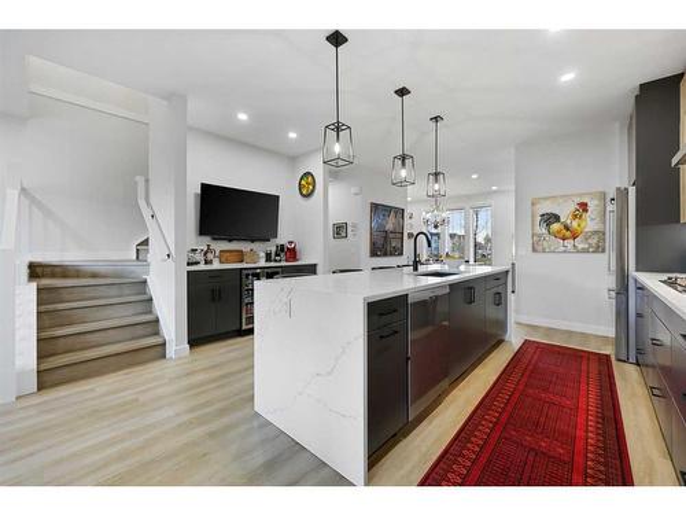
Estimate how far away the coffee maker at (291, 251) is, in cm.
513.7
